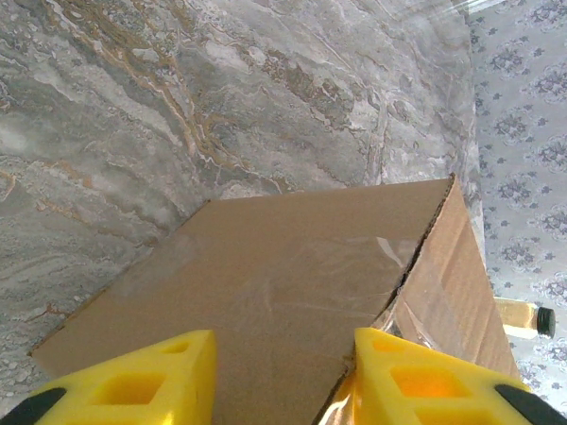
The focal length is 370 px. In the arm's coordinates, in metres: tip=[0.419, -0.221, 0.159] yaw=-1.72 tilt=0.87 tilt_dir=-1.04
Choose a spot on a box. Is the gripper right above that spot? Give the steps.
Box: at (282, 272)
Where the gripper would land: (91, 284)
Offset right in the picture: about 0.029 m
Offset up in the picture: about 0.014 m
Picture right, in the arm's axes = (cos(yaw), sin(yaw)) = (cos(-1.72), sin(-1.72)) = (-0.149, -0.989)
Picture up, in the arm's axes = (-sin(yaw), cos(yaw)) = (0.989, -0.149)
Move = offset right * picture right + offset up * picture up = 0.029 * (-0.149, -0.989) + 0.014 * (0.989, -0.149) = (0.010, -0.031) m
Goal = tip + move = (0.419, -0.221) + (0.010, -0.031) = (0.429, -0.252) m
Distance to move = sqrt(0.010^2 + (-0.031)^2) = 0.033 m
Lined up (within 0.02 m)? 0.033 >= 0.02, so no
